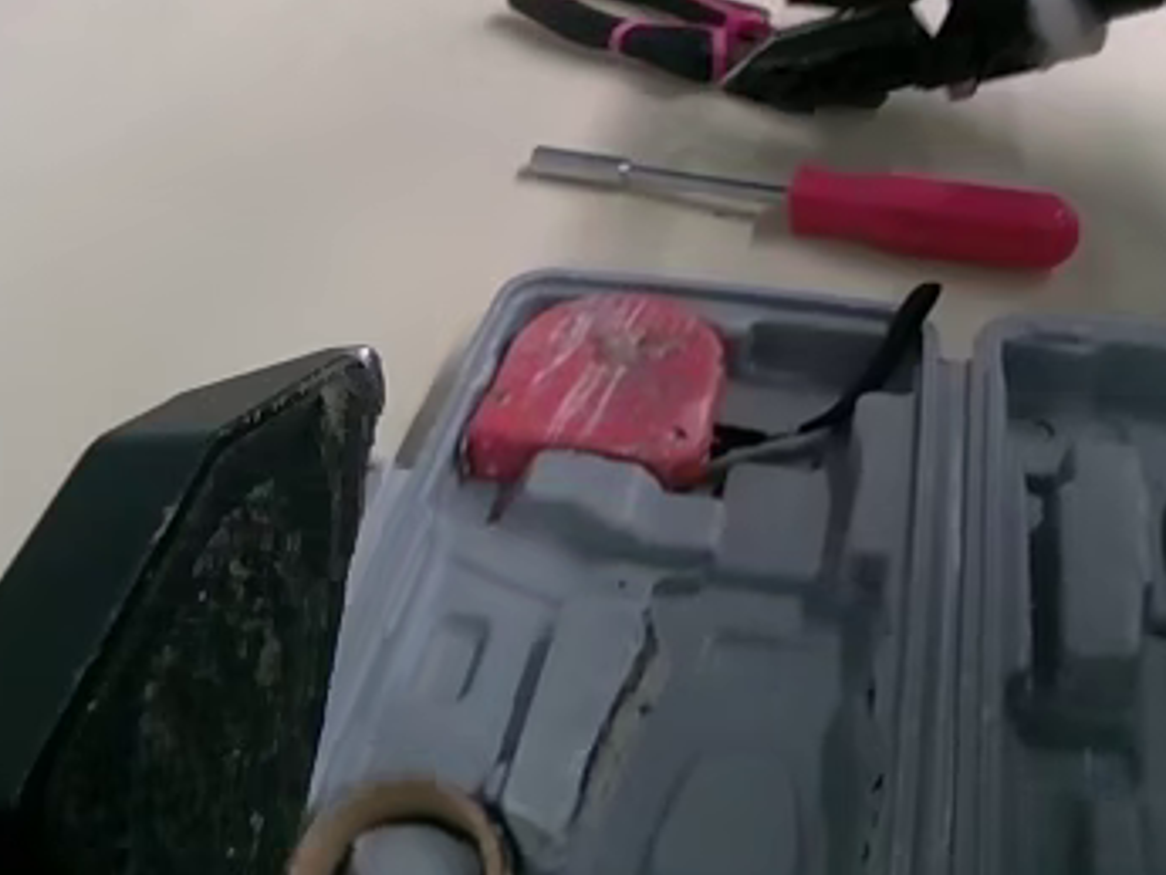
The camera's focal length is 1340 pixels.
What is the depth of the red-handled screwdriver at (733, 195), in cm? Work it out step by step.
Physical span ≈ 17.1 cm
Edge pixels: (524, 172), (1079, 234)
Apparent span = sqrt((1079 - 524)^2 + (234 - 172)^2) = 558 px
Depth = focal length * physical span / apparent span = 1340 * 17.1 / 558 = 41.1 cm
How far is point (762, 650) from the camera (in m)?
0.275
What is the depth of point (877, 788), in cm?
24.7
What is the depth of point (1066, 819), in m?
0.244
